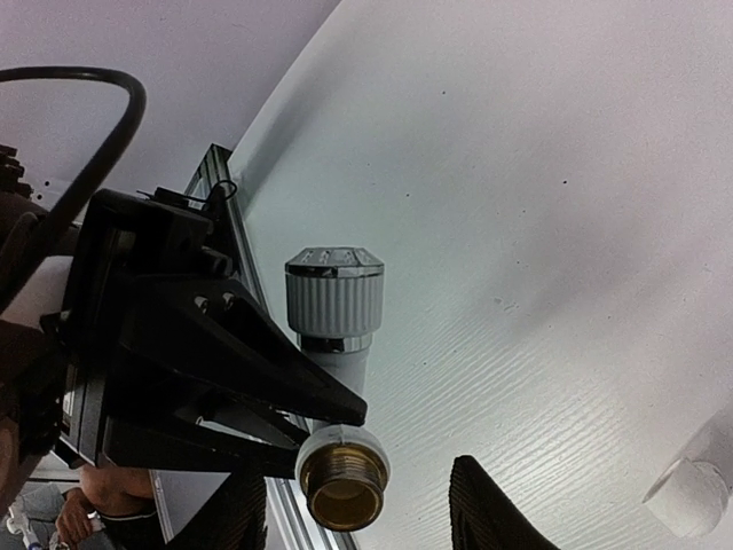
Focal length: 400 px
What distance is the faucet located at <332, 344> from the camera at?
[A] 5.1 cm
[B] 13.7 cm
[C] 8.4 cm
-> [B]
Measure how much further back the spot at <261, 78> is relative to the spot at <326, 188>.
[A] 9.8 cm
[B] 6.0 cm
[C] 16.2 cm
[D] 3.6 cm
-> [C]
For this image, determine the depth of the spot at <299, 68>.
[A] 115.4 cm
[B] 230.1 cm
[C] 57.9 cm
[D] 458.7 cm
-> [C]
